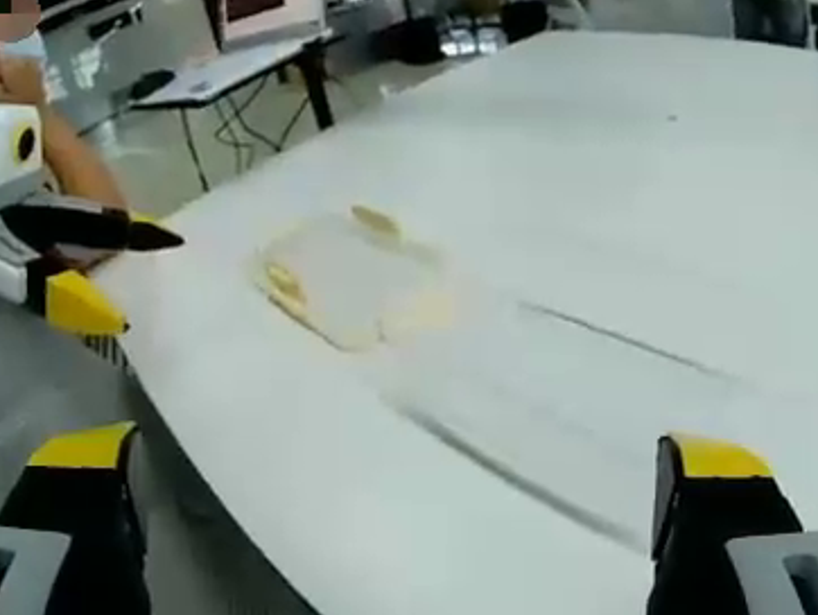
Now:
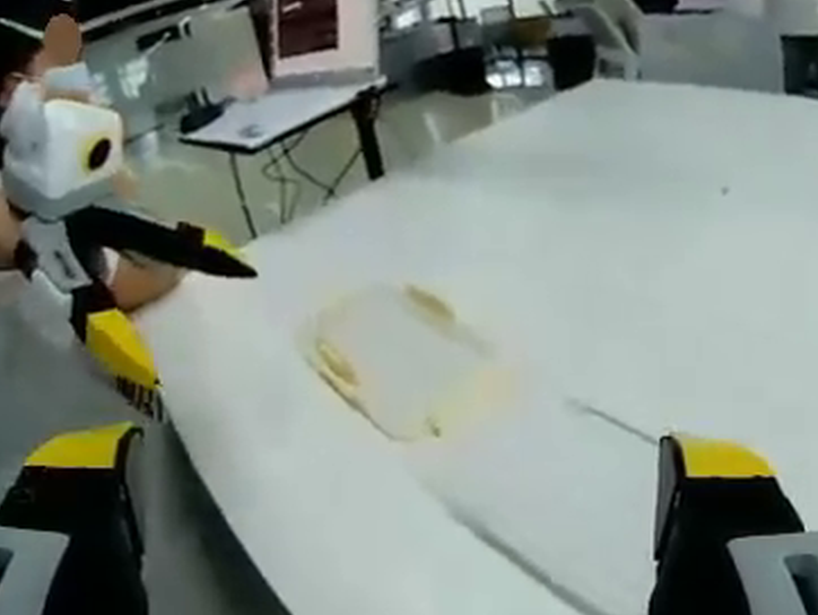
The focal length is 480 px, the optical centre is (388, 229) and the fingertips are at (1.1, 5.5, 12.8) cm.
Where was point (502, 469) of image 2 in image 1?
[453, 369]
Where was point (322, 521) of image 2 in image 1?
[273, 434]
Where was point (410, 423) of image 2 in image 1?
[358, 334]
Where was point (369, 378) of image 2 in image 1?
[316, 296]
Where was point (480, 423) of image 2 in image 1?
[429, 329]
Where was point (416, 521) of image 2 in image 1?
[367, 425]
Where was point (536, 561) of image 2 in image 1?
[493, 456]
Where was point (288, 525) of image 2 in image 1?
[239, 443]
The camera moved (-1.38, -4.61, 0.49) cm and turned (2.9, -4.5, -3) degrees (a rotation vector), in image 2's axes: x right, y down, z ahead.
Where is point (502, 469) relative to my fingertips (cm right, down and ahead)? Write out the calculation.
In image 1: (453, 369)
Lens distortion: too large to triangulate
Depth by eye ≈ 25.5 cm
Right of the camera ≈ 6.8 cm
Down from the camera ≈ 14.3 cm
From the fingertips = (right, down, depth) - fingertips = (6.8, 14.3, 25.5) - (1.1, 5.5, 12.8) = (5.7, 8.8, 12.7) cm
Would closing now pinch that exact spot? no
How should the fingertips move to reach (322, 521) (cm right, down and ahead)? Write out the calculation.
In image 1: (273, 434)
Lens distortion: too large to triangulate
Depth by eye ≈ 24.8 cm
Right of the camera ≈ -4.0 cm
Down from the camera ≈ 17.5 cm
From the fingertips = (right, down, depth) - fingertips = (-4.0, 17.5, 24.8) - (1.1, 5.5, 12.8) = (-5.1, 12.0, 12.0) cm
Would closing now pinch that exact spot? no
